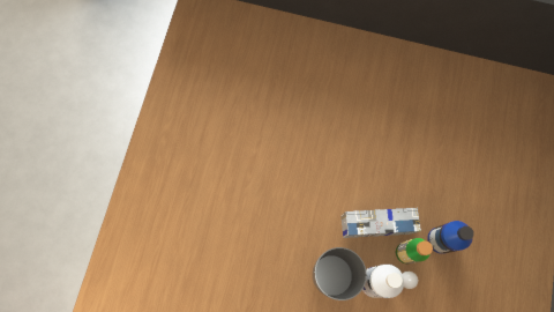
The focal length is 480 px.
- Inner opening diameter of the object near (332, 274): 10.7 cm
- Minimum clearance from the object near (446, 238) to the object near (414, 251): 3.3 cm
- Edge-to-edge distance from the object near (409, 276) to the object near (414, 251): 1.8 cm
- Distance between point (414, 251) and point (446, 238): 7.8 cm
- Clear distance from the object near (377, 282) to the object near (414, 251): 4.5 cm
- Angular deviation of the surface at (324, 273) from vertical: 90 deg
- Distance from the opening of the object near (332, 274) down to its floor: 9.7 cm
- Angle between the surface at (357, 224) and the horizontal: 0 deg
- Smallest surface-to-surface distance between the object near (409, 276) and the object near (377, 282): 2.1 cm
